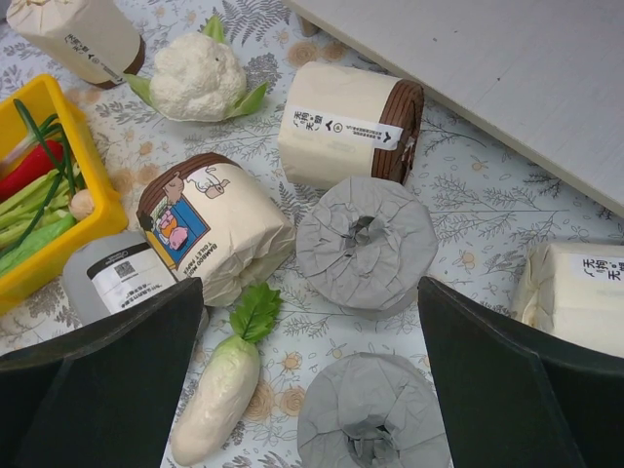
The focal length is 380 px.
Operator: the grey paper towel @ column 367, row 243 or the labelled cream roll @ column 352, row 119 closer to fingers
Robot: The grey paper towel.
